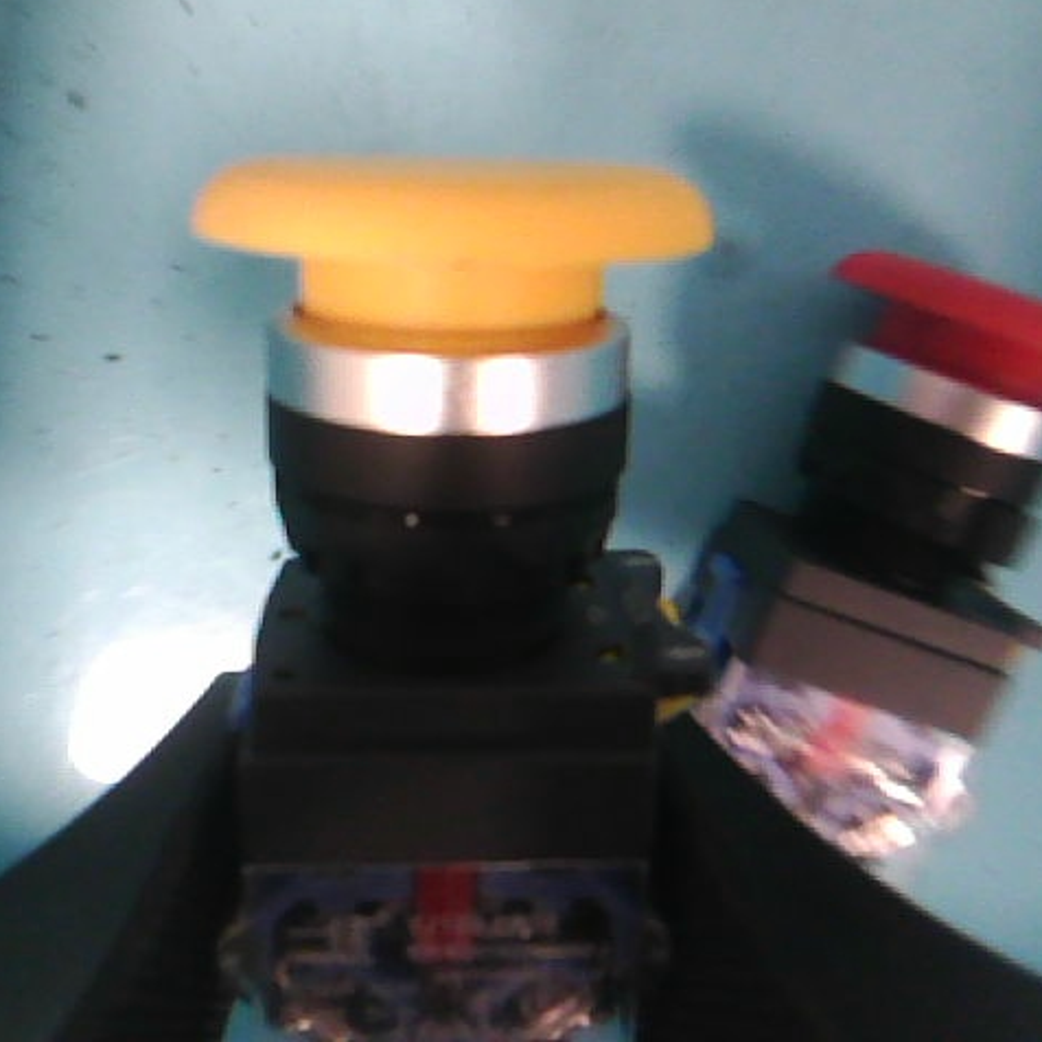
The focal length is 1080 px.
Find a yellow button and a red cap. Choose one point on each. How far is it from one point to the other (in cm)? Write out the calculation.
Yellow button: pixel (410, 244), depth ≈ 7.6 cm
Red cap: pixel (975, 331), depth ≈ 13.0 cm
Difference across the image ≈ 6.6 cm
Depth difference = 13.0 - 7.6 = 5.4 cm
Straight-line distance = sqrt(difference across the image^2 + depth difference^2) = sqrt(6.6^2 + 5.4^2) = 8.5 cm
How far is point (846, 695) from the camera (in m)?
0.140
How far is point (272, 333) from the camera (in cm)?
8.7
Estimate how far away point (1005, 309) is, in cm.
12.7
